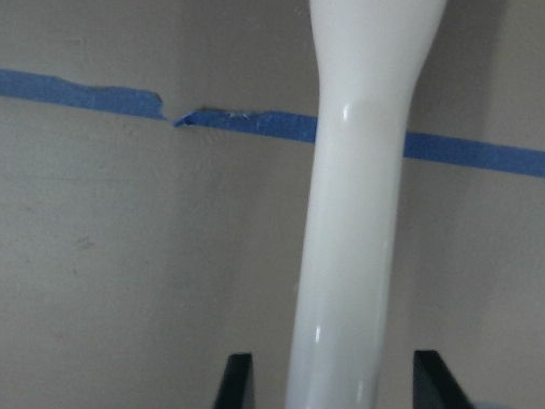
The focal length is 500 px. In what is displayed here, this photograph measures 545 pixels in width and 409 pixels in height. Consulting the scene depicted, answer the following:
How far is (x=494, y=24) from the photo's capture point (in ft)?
0.551

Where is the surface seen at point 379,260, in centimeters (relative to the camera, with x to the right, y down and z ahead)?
(2.7, 1.4, 12.4)

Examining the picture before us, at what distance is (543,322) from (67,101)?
206 mm

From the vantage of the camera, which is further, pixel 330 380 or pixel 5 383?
pixel 5 383

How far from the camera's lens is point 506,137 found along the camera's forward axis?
17.9cm

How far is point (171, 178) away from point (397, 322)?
0.108 meters

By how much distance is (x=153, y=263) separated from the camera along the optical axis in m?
0.203

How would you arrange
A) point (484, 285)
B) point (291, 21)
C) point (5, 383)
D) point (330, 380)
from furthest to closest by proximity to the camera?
point (5, 383) > point (484, 285) > point (291, 21) > point (330, 380)

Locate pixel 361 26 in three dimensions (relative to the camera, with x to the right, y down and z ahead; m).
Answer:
(0.022, -0.043, 0.120)

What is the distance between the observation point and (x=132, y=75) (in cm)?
18.1

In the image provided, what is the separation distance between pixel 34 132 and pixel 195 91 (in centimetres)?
6.3

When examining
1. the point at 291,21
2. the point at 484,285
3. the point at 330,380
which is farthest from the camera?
the point at 484,285

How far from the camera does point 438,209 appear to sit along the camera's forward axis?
18.9 cm

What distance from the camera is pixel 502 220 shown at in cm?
18.8

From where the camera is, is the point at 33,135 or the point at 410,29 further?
the point at 33,135

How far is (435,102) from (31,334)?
190 millimetres

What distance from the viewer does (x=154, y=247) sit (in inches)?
7.92

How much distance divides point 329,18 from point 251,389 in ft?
0.343

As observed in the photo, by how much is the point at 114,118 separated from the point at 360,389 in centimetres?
12.9

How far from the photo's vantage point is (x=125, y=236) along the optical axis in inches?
7.89

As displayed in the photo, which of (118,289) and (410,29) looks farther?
(118,289)

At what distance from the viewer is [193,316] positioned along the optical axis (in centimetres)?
20.9

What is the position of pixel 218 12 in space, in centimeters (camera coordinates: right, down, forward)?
(-1.9, -6.7, 17.3)
